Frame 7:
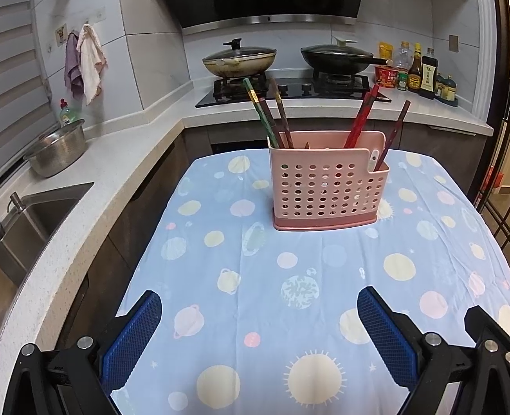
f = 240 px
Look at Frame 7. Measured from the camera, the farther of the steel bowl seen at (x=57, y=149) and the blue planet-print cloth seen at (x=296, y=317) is the steel bowl.
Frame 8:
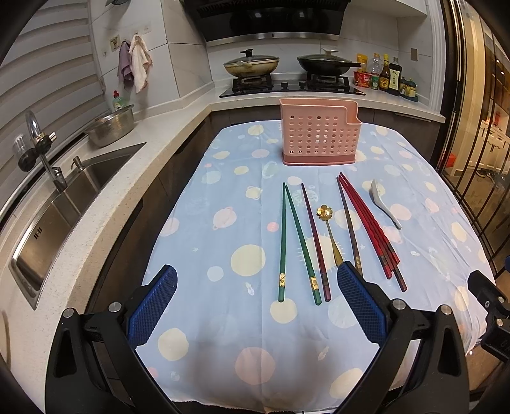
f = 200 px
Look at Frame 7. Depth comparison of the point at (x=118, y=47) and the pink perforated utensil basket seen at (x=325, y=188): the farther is the point at (x=118, y=47).
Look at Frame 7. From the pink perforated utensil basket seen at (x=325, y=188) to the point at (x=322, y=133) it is 3.4 in.
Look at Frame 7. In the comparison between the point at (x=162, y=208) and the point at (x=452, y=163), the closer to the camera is the point at (x=162, y=208).
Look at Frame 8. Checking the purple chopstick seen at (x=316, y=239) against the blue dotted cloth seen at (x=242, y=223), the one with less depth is the purple chopstick.
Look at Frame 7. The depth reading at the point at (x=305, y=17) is 35.5 in.
